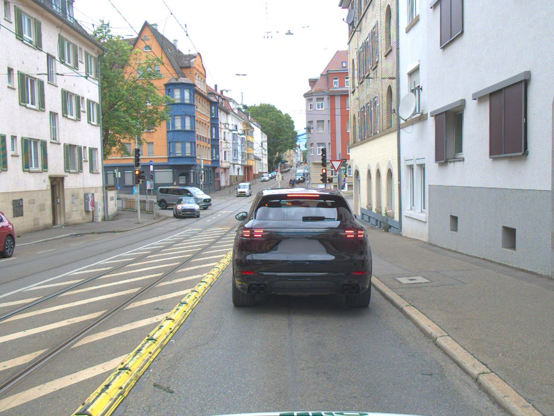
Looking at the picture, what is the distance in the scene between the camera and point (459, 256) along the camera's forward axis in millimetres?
12858

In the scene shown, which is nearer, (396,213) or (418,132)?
(418,132)

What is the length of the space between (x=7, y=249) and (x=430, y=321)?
14254 mm

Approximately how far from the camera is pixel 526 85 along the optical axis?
31.8 ft

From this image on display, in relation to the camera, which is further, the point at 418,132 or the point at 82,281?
the point at 418,132

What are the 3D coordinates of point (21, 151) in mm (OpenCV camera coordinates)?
(-11880, -2494, 26441)

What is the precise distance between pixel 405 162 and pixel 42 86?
62.7ft

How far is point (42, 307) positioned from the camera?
8425 mm

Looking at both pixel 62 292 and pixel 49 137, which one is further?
pixel 49 137

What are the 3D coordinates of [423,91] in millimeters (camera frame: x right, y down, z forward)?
(4595, -3472, 17311)

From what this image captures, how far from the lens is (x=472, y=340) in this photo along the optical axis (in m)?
5.83

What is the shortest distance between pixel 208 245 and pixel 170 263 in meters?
5.05

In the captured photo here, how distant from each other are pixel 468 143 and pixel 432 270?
361 centimetres

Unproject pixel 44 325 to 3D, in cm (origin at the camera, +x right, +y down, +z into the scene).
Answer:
(-293, 140, 715)

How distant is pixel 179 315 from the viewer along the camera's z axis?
7.06 m

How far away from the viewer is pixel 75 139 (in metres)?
33.3

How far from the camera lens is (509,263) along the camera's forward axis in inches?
423

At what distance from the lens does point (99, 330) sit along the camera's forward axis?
677cm

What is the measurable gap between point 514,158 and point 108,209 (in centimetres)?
3387

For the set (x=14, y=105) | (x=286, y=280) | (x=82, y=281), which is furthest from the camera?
(x=14, y=105)

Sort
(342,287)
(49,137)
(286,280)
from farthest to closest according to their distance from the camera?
(49,137)
(342,287)
(286,280)

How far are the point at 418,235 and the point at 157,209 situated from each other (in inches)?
1200

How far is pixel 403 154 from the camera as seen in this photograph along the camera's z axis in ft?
66.8
